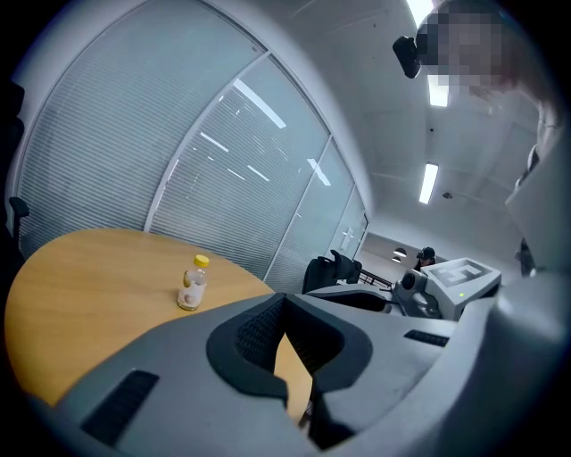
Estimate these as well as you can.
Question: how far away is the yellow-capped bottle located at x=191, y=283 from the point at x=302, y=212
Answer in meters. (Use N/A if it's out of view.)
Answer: 1.32

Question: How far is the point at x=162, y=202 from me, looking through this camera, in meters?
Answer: 0.63

